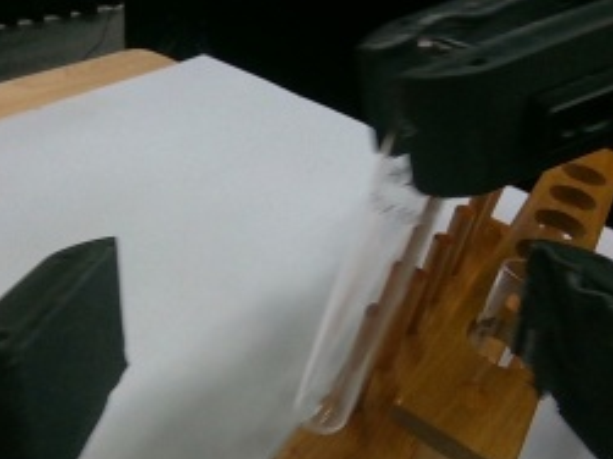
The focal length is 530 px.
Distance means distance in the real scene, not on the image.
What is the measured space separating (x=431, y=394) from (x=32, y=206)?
276 millimetres

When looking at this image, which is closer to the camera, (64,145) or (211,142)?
(64,145)

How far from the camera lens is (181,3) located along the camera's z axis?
132.6cm

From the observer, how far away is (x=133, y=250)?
30.8cm

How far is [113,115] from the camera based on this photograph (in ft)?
1.42

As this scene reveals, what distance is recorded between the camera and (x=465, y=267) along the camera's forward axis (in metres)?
0.32

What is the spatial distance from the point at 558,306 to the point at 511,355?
0.308 feet

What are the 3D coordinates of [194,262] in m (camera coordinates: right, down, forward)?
(-0.066, 0.020, 0.309)

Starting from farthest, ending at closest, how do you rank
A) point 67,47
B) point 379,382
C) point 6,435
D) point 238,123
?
point 67,47, point 238,123, point 379,382, point 6,435

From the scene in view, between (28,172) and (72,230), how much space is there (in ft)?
0.24

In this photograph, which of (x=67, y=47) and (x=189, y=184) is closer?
(x=189, y=184)

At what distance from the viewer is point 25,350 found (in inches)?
2.53

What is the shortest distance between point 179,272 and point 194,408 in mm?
91

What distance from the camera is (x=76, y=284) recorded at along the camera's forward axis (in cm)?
7.9

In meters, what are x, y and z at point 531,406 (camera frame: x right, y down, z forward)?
(0.066, 0.053, 0.159)

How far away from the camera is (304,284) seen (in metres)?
0.31

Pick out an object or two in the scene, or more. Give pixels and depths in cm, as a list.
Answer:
- light wooden tube rack (438, 386): 15.9 cm

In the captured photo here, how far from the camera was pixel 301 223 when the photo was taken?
358 millimetres
